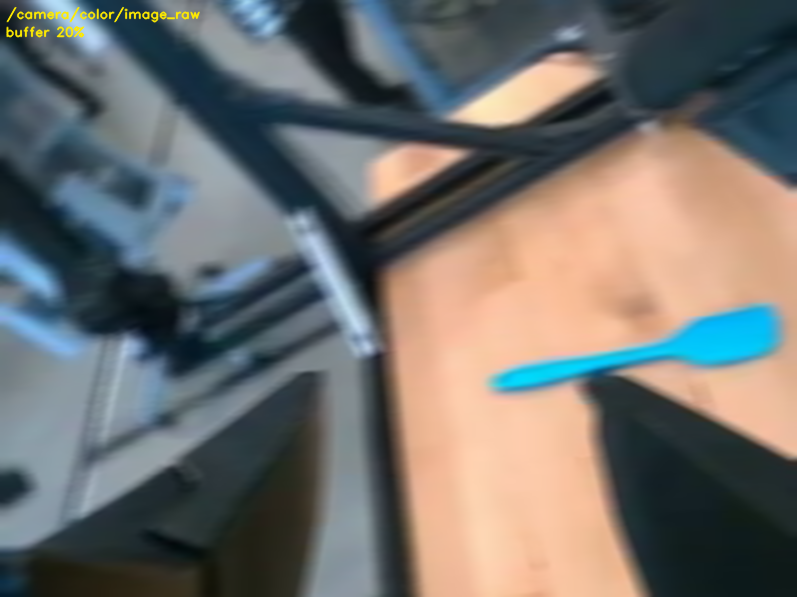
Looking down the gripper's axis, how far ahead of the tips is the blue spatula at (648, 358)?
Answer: 36.1 centimeters
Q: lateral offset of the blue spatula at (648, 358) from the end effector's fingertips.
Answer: 16.4 centimeters right
